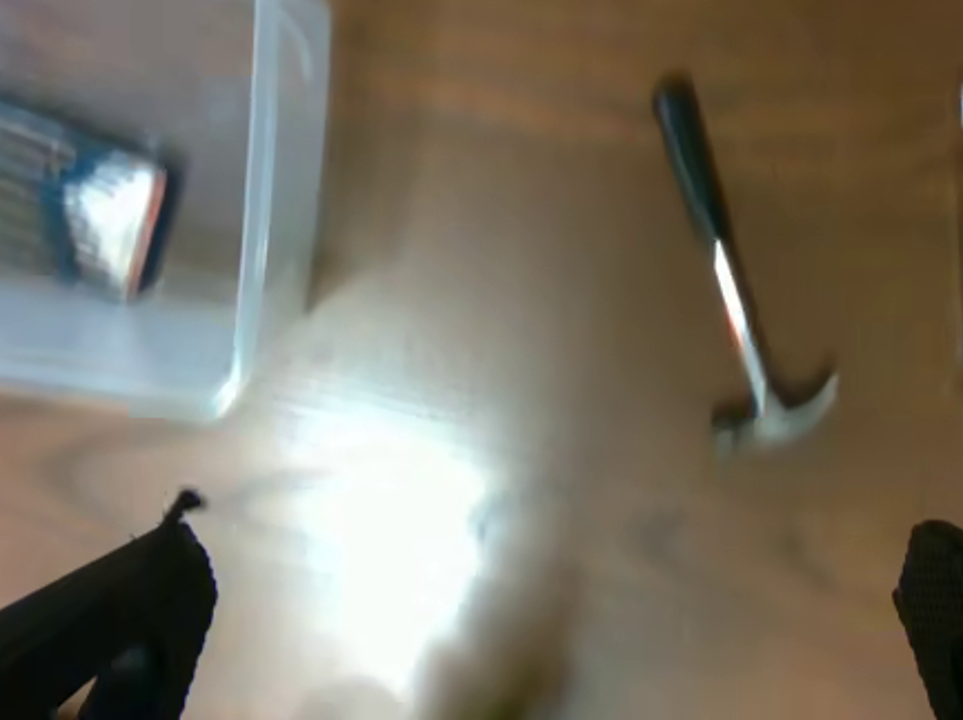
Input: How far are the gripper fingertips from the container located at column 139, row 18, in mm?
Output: 367mm
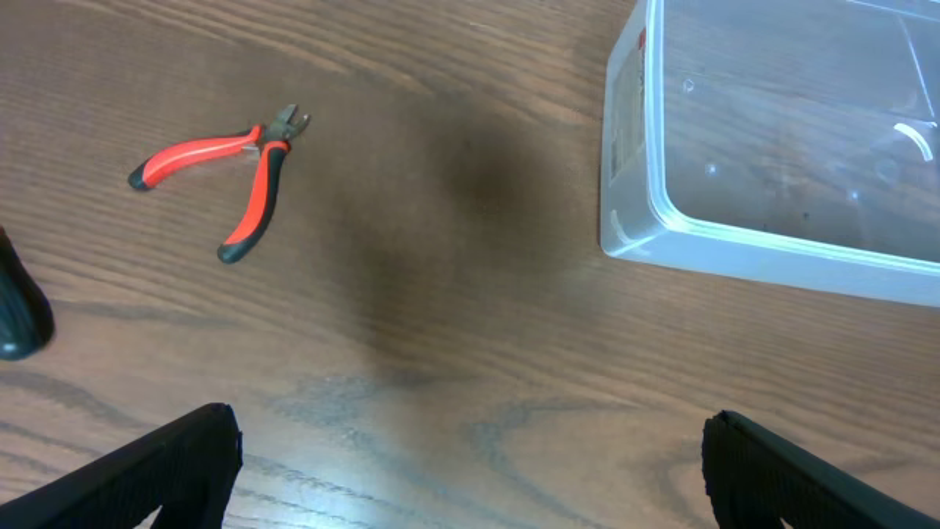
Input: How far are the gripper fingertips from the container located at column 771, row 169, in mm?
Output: 364mm
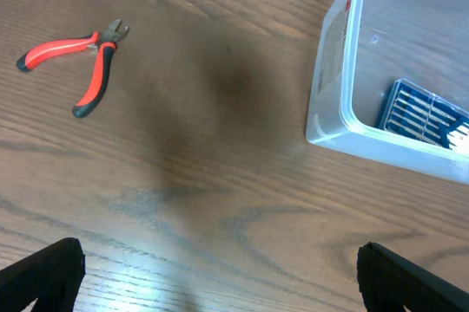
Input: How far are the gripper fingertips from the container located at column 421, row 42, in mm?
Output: 395mm
